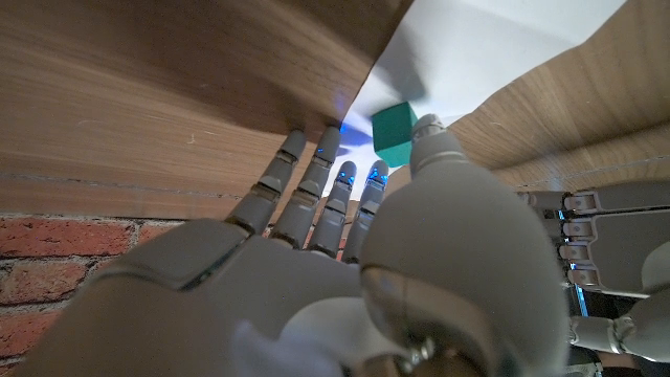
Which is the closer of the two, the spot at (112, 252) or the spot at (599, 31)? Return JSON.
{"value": "spot at (599, 31)"}
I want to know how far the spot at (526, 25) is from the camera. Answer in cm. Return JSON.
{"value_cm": 9.5}
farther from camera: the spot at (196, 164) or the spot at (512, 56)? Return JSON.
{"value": "spot at (196, 164)"}
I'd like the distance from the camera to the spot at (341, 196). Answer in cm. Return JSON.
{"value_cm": 14.0}
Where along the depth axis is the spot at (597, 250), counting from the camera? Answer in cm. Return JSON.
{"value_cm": 20.0}
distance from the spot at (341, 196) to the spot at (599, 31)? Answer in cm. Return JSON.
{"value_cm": 13.4}
